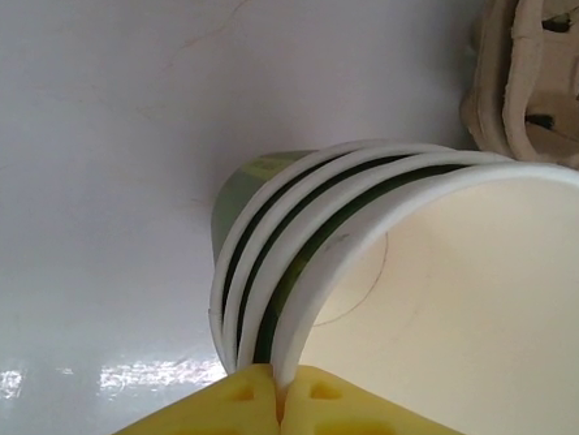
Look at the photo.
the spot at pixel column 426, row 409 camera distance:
5.8 in
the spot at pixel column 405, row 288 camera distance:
6.9 in
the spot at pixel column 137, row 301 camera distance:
9.8 in
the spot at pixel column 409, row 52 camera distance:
10.4 in
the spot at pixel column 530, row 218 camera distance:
4.7 in
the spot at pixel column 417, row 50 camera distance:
10.4 in
